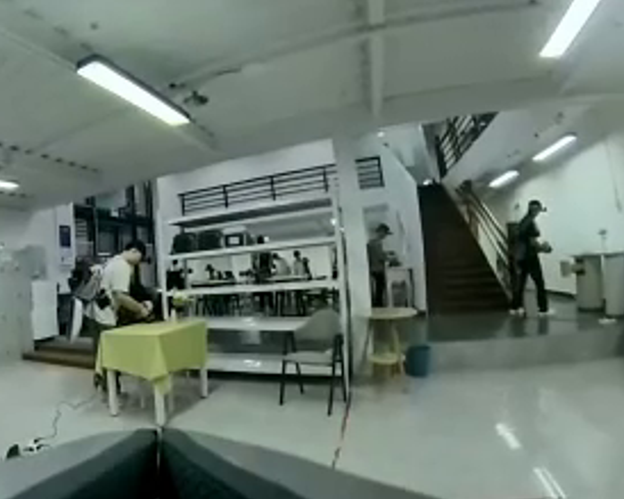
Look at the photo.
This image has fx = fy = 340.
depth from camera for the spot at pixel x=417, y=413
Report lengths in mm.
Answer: Looks like 2709 millimeters.
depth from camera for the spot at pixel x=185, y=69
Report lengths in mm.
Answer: Looks like 2546 millimeters.
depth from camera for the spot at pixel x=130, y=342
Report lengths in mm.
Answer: Looks like 2323 millimeters.
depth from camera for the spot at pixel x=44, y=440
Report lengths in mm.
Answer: Looks like 1768 millimeters.
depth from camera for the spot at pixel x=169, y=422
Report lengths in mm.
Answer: Looks like 2393 millimeters.
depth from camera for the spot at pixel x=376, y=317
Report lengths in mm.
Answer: Looks like 3254 millimeters.
